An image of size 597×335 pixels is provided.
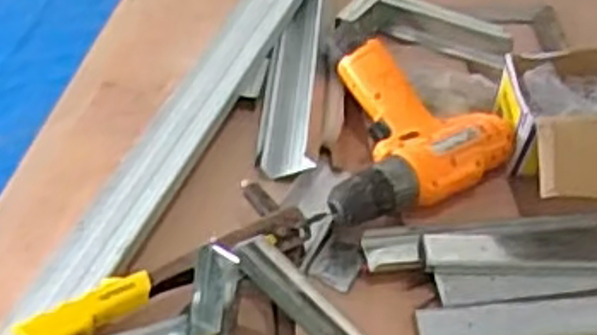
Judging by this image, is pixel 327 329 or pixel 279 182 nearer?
pixel 327 329

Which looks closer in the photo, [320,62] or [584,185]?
[584,185]

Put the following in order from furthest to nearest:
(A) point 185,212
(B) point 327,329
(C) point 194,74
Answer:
(C) point 194,74
(A) point 185,212
(B) point 327,329

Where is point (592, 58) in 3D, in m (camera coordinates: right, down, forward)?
(0.278, -0.102, 0.910)

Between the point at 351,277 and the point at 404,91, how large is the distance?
18.8 cm

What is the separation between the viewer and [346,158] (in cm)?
89.5

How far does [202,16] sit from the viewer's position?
983mm

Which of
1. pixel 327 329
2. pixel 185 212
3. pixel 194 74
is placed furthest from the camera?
pixel 194 74

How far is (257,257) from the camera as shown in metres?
0.71

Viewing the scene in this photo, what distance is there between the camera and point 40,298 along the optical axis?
72.0 cm

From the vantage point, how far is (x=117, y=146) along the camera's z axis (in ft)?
2.84

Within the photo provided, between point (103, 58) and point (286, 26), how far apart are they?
0.631 ft

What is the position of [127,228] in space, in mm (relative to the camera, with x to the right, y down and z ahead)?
(-141, 50, 777)

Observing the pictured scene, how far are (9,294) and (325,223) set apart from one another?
0.27 meters

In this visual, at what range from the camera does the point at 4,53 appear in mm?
1949

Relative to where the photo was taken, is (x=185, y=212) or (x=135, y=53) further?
(x=135, y=53)

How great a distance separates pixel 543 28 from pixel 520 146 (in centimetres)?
23.8

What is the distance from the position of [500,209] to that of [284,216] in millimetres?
210

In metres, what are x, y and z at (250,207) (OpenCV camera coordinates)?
(-0.041, 0.034, 0.813)

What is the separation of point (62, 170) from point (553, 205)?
44.6 cm

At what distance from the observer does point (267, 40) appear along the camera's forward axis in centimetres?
95.0

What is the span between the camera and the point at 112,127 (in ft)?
2.87

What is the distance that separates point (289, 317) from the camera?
0.72 metres
